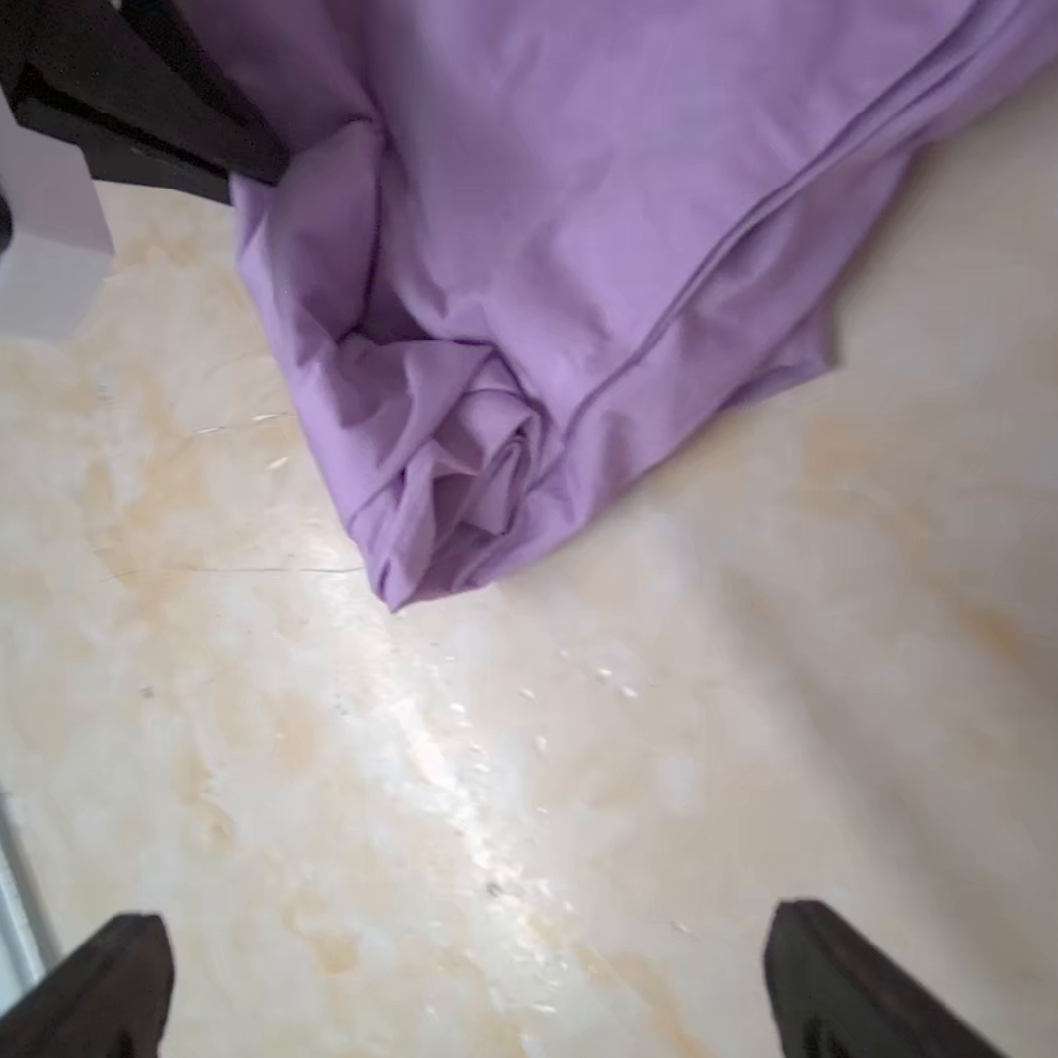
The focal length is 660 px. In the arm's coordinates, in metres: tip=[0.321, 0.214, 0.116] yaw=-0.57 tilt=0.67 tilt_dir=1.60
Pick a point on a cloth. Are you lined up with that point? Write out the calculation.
Cloth: pixel (582, 194)
Going straight down, the gripper lands at: (611, 798)
Gap right in the image ≈ 0.001 m
Gap up in the image ≈ 0.155 m
Image right, in the arm's axes = (cos(yaw), sin(yaw)) = (cos(-0.57), sin(-0.57)) = (0.842, -0.540)
Image up, in the arm's axes = (-sin(yaw), cos(yaw)) = (0.540, 0.842)
Move = gap right · image right + gap up · image up = 0.001 · (0.842, -0.540) + 0.155 · (0.540, 0.842) = (0.085, 0.130) m
Goal = tip + move = (0.321, 0.214) + (0.085, 0.130) = (0.406, 0.344) m
Distance to move = √(0.085² + 0.130²) = 0.155 m
Lined up (within 0.02 m)? 0.155 ≥ 0.02, so no
